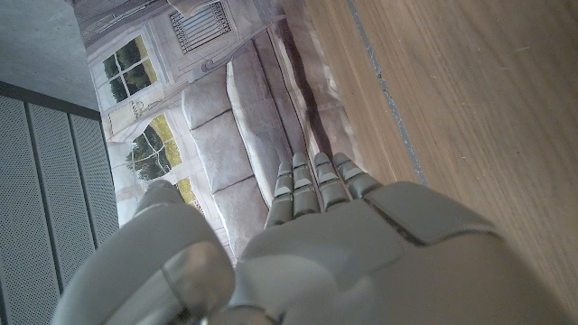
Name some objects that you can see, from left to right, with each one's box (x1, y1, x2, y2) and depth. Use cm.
- gray perforated panel: [30, 105, 94, 286], 110.5 cm
- gray perforated panel: [70, 116, 118, 245], 129.3 cm

